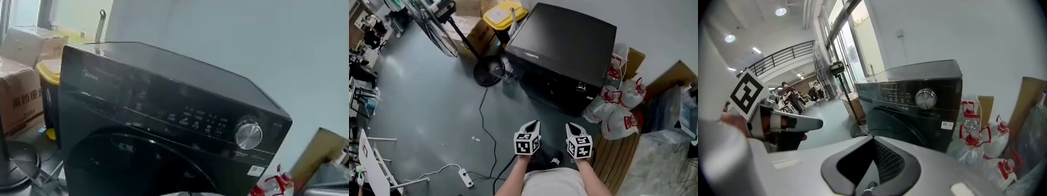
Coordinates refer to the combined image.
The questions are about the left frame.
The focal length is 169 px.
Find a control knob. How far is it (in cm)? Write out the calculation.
Pixel: (249, 133)
Edge pixels: (236, 143), (259, 126)
Size in pixels = √((259 − 236)² + (143 − 126)²) = 29 px
Actual size ≈ 6.0 cm
Distance from the camera = focal length × actual size ÷ size in pixels = 169 × 6.0 ÷ 29 = 35.0 cm
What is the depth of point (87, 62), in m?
0.35
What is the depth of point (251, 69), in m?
0.99
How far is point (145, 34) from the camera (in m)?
0.99
